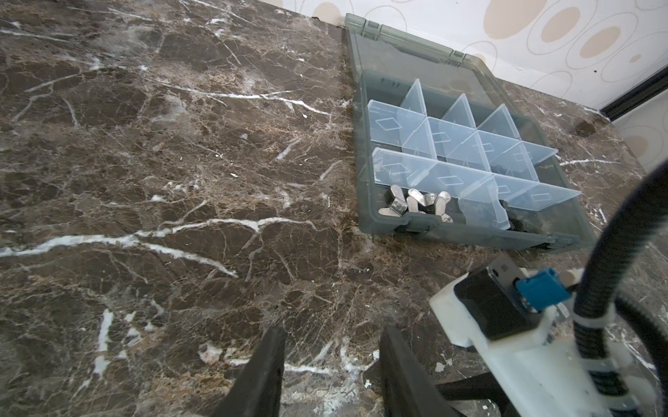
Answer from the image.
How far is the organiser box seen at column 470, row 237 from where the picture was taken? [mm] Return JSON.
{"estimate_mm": 256}

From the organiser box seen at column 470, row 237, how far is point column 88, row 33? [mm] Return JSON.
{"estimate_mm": 481}

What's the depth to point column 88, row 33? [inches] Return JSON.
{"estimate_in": 10.5}

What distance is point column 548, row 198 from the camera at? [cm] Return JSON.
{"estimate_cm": 31.2}

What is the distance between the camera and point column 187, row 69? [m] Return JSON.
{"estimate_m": 0.285}

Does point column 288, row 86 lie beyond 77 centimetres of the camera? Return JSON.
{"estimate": false}

